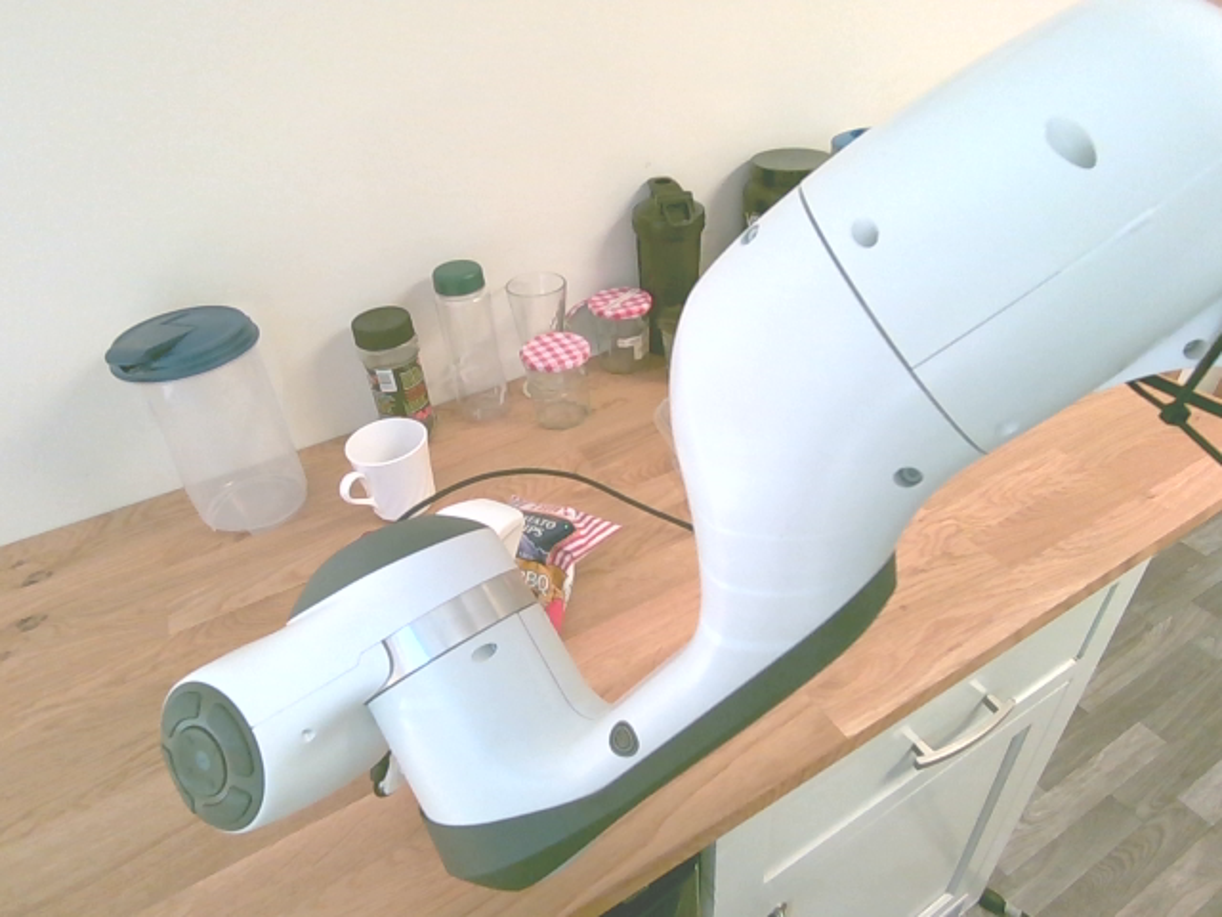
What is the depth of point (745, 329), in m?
0.219
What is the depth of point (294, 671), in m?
0.328
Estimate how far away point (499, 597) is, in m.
0.350
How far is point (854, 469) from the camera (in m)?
0.215
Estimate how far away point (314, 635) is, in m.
0.337
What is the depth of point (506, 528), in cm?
51.6
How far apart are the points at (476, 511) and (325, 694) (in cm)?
20.5
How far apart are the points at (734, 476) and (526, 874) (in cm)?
20.8
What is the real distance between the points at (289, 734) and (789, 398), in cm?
25.5
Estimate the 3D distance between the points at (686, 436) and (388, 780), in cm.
38.8
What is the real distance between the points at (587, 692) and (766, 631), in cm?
14.1
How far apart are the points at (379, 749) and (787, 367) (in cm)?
29.8
